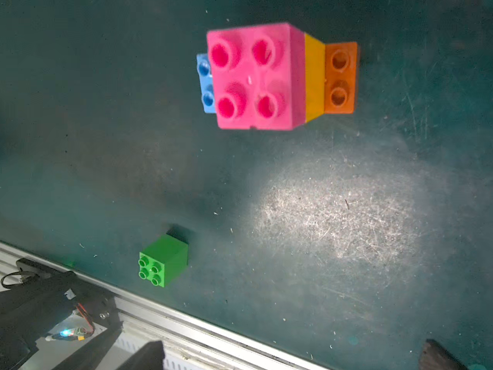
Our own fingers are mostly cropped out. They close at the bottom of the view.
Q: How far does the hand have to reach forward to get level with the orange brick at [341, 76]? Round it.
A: The orange brick at [341, 76] is 9 cm ahead.
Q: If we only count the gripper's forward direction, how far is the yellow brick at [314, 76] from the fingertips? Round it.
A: The yellow brick at [314, 76]: 7 cm.
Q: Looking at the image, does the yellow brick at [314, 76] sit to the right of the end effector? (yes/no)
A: yes
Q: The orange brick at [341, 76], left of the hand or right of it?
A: From what I can see, right.
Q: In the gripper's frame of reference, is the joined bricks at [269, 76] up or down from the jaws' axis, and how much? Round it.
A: Go 9 cm up.
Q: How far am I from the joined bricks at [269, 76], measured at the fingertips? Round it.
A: 10 cm from the fingertips.
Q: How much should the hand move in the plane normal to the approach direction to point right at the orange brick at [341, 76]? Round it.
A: Move 3 cm right and 9 cm up.
